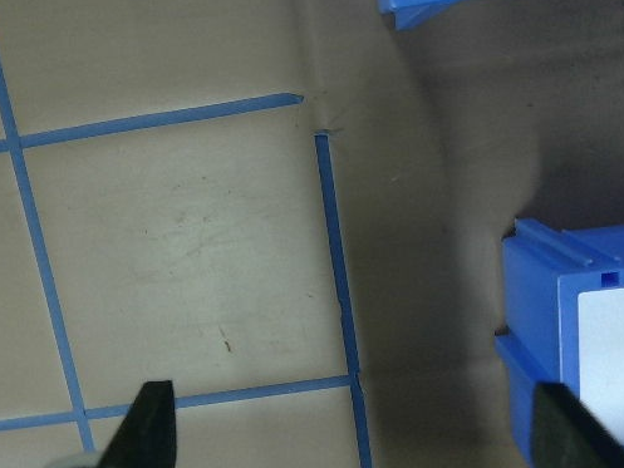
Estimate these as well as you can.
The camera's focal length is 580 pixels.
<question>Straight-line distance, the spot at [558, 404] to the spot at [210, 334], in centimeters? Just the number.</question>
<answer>38.4</answer>
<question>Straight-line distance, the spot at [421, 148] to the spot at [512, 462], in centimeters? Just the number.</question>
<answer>28.3</answer>
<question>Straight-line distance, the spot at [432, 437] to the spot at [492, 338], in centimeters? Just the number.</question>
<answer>10.1</answer>
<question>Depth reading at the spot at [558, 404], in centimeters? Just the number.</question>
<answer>13.0</answer>
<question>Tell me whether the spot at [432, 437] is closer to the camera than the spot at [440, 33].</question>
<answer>No.</answer>
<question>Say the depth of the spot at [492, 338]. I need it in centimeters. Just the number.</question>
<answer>48.5</answer>
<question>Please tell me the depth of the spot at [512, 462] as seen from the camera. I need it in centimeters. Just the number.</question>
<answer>51.2</answer>
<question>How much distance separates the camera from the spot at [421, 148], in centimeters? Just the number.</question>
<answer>44.8</answer>
